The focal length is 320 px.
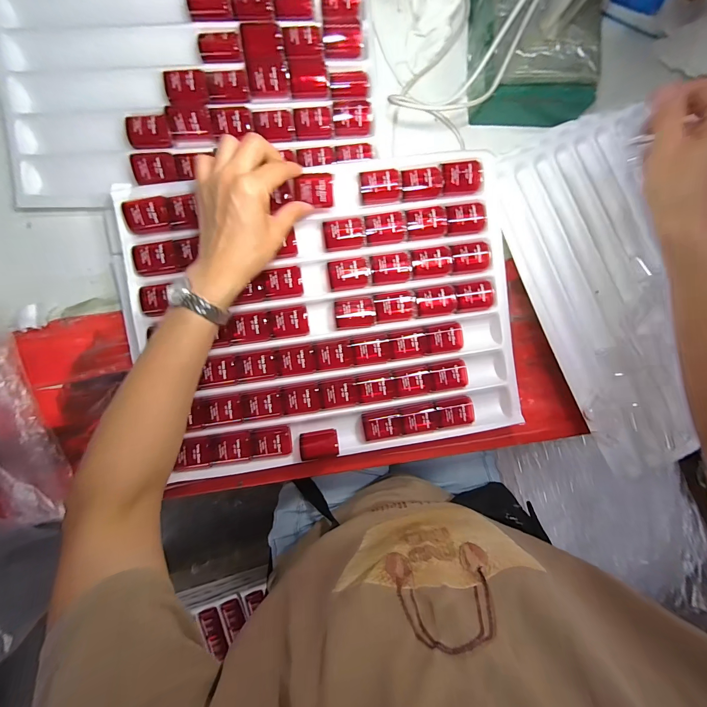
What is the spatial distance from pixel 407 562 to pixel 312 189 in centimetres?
34.9

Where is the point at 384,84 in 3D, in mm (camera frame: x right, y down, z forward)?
(36, -305, 362)

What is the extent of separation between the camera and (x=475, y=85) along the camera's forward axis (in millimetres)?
350

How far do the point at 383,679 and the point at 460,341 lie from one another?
275mm

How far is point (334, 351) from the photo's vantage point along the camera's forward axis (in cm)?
33.5

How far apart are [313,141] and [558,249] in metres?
0.301

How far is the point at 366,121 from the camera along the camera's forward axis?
1.153 ft

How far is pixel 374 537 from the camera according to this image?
329mm

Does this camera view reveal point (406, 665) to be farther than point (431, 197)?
No

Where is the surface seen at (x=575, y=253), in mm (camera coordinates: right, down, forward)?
(250, -113, 360)

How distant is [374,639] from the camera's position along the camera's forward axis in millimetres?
206

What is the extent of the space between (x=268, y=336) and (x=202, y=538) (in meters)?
0.664

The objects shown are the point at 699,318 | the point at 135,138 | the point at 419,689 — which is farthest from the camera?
the point at 135,138

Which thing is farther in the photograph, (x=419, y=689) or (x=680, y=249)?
(x=680, y=249)

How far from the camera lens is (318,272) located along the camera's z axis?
0.345 meters

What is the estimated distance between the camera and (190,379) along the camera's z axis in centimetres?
27.3

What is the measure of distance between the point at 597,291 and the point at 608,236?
0.204ft

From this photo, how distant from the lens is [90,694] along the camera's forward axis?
15.1cm

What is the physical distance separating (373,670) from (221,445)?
8.89 inches

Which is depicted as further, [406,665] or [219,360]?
[219,360]

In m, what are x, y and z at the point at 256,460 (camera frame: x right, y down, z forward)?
(-0.103, 0.114, 0.340)

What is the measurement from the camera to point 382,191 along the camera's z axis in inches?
13.04

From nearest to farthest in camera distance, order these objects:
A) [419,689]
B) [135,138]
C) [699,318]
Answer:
[419,689] < [699,318] < [135,138]
